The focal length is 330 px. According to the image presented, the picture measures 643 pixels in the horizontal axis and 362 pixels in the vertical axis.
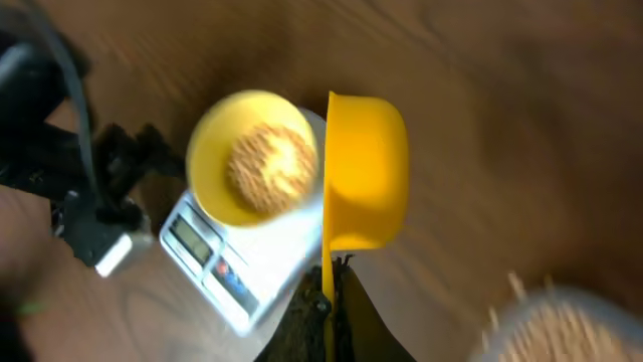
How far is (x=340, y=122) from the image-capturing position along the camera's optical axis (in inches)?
4.17

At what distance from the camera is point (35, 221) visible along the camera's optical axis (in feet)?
1.499

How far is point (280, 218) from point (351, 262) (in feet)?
0.272

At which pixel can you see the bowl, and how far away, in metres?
(216, 125), 0.305 metres

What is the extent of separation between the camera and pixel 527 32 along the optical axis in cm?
30.9

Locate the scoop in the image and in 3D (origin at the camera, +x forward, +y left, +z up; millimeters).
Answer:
(367,171), at (104, -16, 2)

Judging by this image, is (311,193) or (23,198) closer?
(311,193)

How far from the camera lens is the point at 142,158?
0.989ft

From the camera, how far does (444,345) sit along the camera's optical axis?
287mm

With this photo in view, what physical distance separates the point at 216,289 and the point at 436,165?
0.846 feet

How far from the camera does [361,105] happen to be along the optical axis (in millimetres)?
111

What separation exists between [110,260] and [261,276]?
0.133 m

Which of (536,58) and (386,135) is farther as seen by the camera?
(536,58)

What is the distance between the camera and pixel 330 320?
69 mm

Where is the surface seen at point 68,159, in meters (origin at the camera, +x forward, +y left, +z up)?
(0.272, 0.210, 0.017)

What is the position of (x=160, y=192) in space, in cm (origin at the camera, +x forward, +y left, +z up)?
(40.1, 19.5, -1.7)

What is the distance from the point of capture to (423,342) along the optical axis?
0.961 ft

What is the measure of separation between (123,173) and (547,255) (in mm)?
376

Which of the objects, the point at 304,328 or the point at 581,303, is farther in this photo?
the point at 581,303
